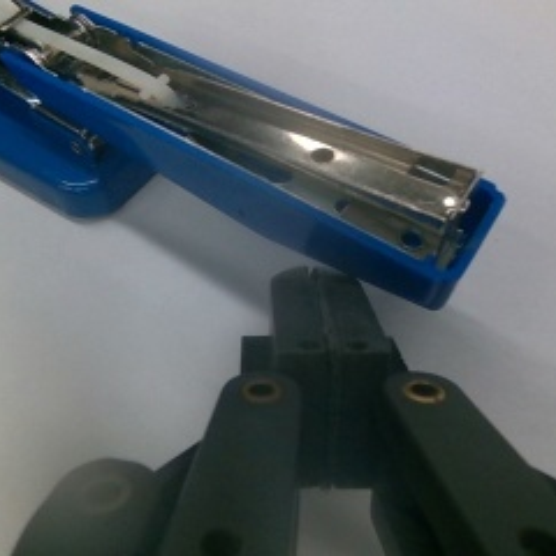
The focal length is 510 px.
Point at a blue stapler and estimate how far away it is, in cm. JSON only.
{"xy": [79, 107], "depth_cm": 11.4}
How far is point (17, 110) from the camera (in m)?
0.131
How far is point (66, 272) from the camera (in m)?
0.124
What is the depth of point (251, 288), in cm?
12.1
